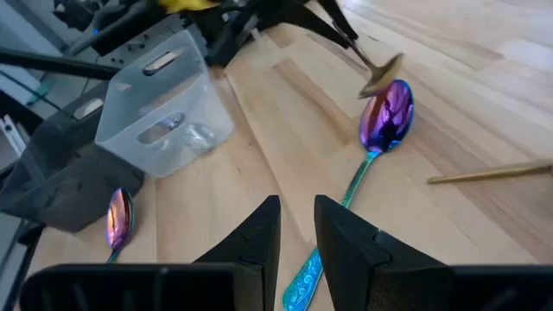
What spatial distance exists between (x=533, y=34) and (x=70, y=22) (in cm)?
443.4

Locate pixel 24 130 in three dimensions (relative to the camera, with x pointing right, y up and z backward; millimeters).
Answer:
(-423, 46, -468)

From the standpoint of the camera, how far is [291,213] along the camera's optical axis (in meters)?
0.24

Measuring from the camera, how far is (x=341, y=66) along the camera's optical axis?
34.2cm

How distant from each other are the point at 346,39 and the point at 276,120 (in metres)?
0.12

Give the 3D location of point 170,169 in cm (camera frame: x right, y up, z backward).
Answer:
(-12.8, -1.6, -34.4)

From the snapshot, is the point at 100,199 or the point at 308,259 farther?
the point at 100,199

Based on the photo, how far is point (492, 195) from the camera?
0.605 ft

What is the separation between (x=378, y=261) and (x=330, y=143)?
0.712ft

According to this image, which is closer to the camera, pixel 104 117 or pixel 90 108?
pixel 104 117

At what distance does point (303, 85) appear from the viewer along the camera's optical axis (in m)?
0.35

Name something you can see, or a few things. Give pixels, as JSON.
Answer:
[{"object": "gold bowl", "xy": [383, 77]}]

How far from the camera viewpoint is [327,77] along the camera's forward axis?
34.1 centimetres

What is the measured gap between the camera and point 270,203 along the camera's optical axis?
0.10 meters

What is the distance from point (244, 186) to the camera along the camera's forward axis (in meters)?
0.28

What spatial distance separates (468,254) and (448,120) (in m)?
0.11

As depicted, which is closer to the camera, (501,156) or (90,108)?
(501,156)

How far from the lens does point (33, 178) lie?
0.37 m
